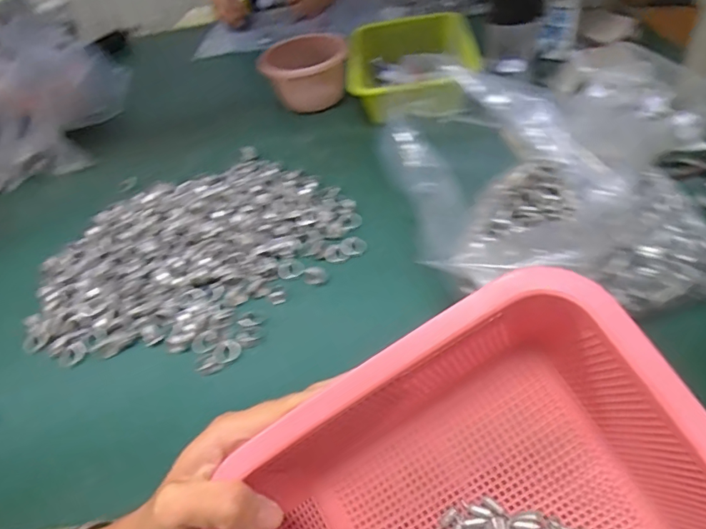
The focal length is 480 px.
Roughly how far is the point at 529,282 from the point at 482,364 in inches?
3.50

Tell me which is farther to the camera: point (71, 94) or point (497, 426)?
point (71, 94)

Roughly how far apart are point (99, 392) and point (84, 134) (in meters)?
0.639

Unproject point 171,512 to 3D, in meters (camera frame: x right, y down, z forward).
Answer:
(-0.082, 0.113, 0.221)

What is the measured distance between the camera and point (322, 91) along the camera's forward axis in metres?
0.808

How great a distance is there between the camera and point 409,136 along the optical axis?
15.98 inches

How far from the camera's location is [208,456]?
241 mm

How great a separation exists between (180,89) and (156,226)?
1.851ft

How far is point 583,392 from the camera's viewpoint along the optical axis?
0.266 meters

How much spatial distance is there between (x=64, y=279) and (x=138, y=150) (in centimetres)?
40.7

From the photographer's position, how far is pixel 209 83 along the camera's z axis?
1112 millimetres

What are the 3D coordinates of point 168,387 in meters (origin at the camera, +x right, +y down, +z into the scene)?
(-0.180, 0.121, 0.480)

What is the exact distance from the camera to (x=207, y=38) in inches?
45.18

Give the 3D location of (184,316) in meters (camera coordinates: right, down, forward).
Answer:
(-0.182, 0.057, 0.532)

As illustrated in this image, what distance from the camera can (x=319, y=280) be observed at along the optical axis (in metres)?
0.549

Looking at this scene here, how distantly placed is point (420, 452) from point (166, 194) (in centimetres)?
49.5

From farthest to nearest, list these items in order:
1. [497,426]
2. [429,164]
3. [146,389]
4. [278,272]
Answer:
[278,272] > [146,389] > [429,164] > [497,426]

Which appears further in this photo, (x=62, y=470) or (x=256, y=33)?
(x=256, y=33)

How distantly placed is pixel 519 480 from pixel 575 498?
3.1 cm

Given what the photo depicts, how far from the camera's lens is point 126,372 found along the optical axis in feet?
1.675

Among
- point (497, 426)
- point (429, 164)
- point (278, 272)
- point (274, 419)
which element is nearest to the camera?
point (274, 419)

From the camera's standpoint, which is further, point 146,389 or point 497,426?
point 146,389

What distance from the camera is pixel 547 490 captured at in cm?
27.1
